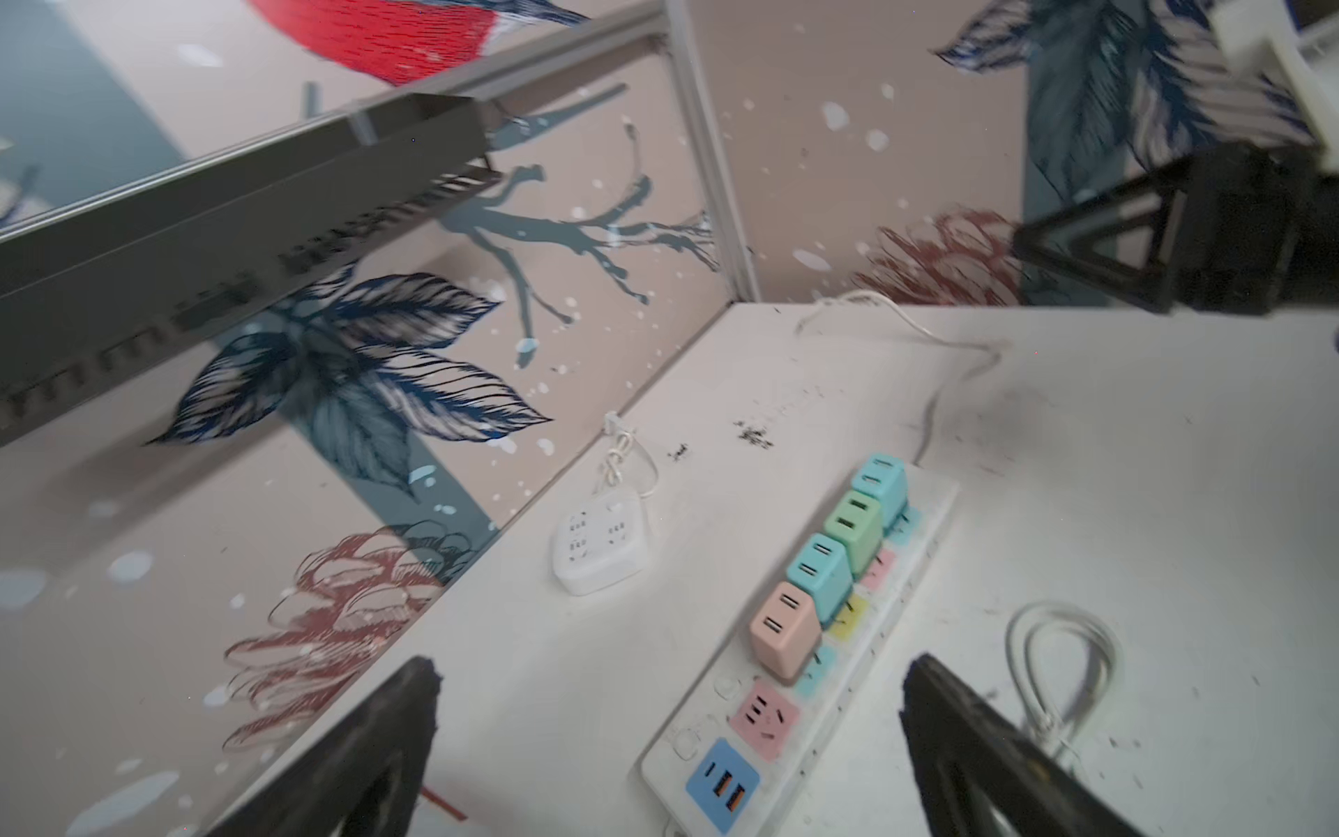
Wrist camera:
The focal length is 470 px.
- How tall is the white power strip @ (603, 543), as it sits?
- 3.2 cm.
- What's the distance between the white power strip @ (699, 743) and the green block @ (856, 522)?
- 16.7 cm.
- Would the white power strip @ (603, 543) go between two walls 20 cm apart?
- Yes.
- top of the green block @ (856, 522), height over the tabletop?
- 7.6 cm.
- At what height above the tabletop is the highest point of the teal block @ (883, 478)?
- 7.5 cm.
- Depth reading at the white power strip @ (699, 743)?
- 29.6 cm.
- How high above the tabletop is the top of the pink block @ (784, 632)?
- 7.6 cm.
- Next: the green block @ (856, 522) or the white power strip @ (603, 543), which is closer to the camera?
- The green block.
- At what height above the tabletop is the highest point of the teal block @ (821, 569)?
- 7.5 cm.
